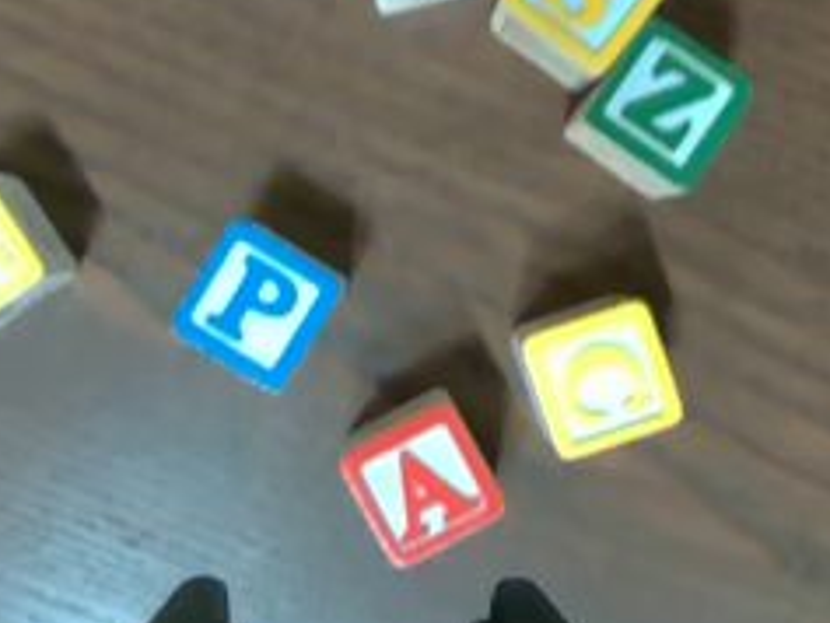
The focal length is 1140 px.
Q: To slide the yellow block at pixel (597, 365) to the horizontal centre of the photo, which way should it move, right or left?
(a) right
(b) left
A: (b) left
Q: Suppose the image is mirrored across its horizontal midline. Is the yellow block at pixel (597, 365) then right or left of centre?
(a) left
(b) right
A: (b) right
